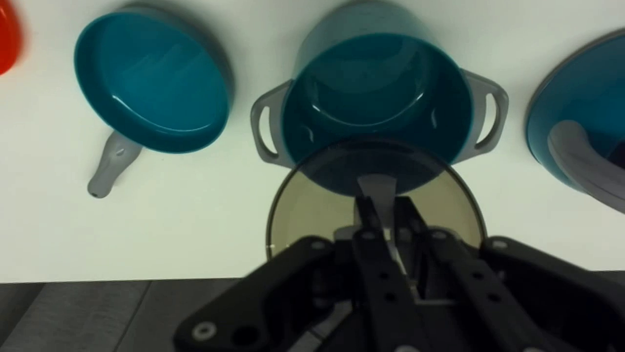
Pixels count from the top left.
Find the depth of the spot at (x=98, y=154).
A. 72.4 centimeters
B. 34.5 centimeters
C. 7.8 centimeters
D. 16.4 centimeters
B
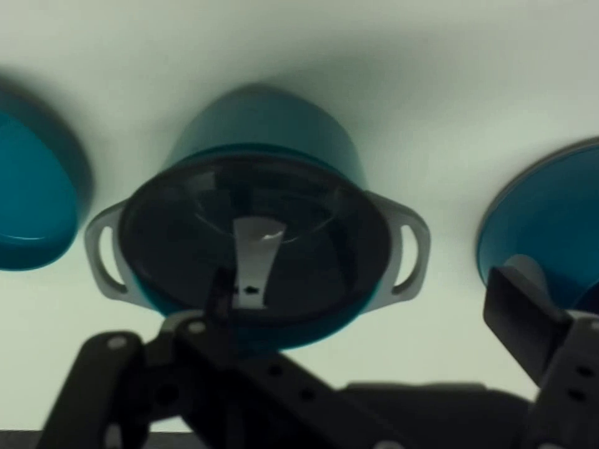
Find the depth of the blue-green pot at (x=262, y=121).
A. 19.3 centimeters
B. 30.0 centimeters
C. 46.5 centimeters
A
